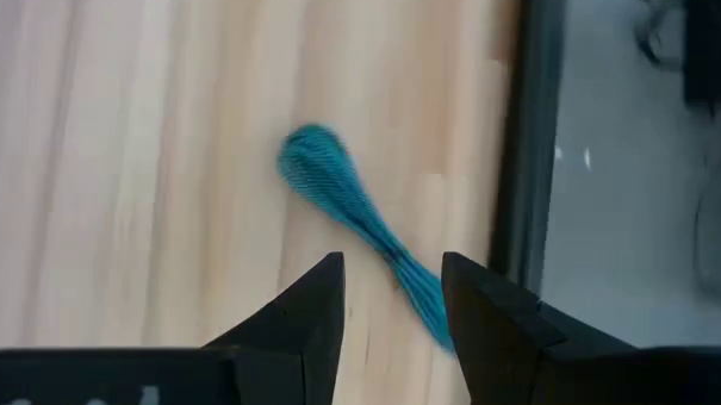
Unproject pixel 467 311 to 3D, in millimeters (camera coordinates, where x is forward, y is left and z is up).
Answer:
(86, -24, -24)

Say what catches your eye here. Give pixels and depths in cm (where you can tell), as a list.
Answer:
- black frame rail (526,161): 24.8 cm
- teal cable (364,230)

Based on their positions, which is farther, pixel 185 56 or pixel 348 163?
pixel 348 163

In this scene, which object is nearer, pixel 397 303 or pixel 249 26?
pixel 249 26

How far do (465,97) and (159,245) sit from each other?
18.7 cm

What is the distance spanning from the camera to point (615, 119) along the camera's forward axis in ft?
0.917

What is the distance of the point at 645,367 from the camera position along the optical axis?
4.1cm

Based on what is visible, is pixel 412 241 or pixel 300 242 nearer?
pixel 300 242

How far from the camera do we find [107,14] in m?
0.159

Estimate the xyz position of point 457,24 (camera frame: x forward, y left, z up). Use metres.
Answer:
(0.232, -0.059, 0.108)

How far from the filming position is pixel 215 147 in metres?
0.178

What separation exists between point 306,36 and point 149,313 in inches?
5.96

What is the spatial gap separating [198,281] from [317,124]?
0.095 metres

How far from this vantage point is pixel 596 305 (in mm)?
278

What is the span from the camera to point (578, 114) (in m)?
0.263

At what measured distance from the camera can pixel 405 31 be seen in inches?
8.54

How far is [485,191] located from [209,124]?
166 millimetres

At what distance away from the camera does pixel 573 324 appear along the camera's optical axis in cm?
6.6
